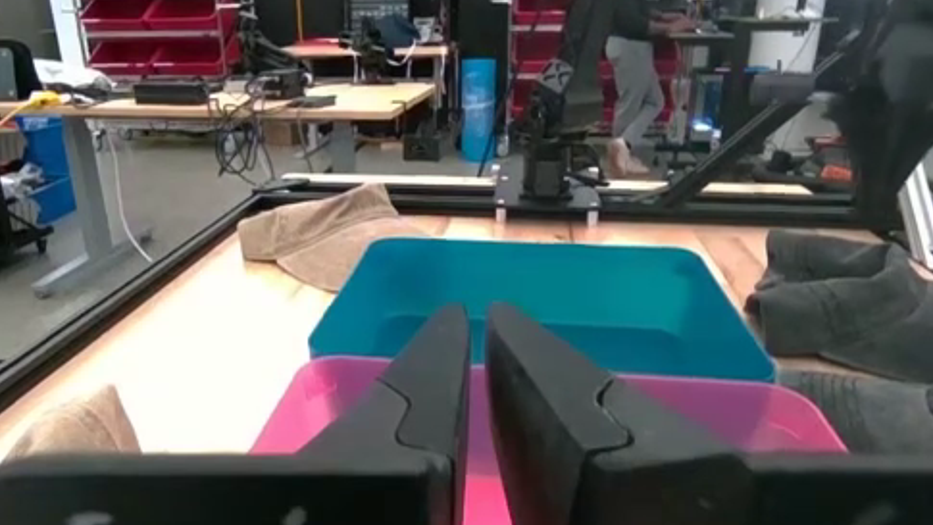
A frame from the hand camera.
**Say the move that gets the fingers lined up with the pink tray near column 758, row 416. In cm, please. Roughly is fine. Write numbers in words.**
right by fifteen centimetres / down by thirteen centimetres

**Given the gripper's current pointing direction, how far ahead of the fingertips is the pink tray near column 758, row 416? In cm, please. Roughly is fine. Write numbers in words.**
fifteen centimetres

